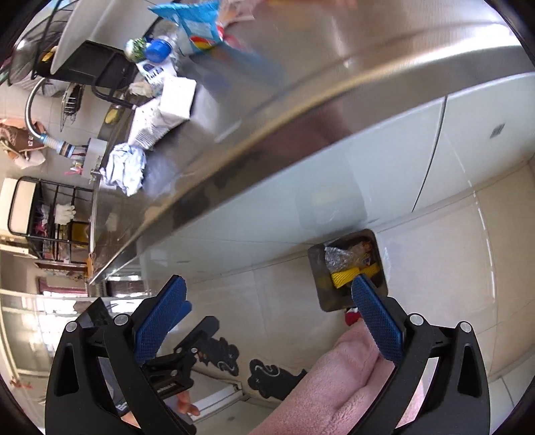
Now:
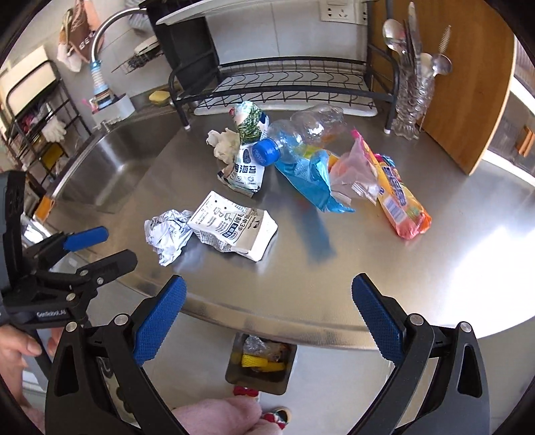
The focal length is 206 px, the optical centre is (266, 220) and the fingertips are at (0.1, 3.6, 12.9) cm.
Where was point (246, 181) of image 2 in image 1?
[160, 81]
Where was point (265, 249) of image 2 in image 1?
[195, 105]
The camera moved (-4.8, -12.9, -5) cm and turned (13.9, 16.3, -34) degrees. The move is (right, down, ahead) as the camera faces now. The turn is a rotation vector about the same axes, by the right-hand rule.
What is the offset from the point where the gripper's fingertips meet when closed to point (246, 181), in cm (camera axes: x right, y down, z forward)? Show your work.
Same point in image 1: (160, 81)
Lens distortion: too large to triangulate
Depth ≈ 23.7 cm
Right of the camera ≈ -2.4 cm
Down from the camera ≈ -4.6 cm
From the fingertips = (right, down, depth) − fingertips = (-2.4, -4.6, 23.7) − (0.1, 3.6, 12.9) = (-2.5, -8.2, 10.8) cm
Between the fingers? no
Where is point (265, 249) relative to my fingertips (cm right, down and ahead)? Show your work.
Same point in image 1: (195, 105)
Lens distortion: too large to triangulate
Depth ≈ 21.2 cm
Right of the camera = (x − centre x) × depth ÷ focal length = (265 − 266) × 21.2 ÷ 206 = -0.1 cm
Down from the camera = (y − centre y) × depth ÷ focal length = (249 − 220) × 21.2 ÷ 206 = 3.0 cm
From the fingertips = (right, down, depth) − fingertips = (-0.1, 3.0, 21.2) − (0.1, 3.6, 12.9) = (-0.2, -0.6, 8.3) cm
Between the fingers? no
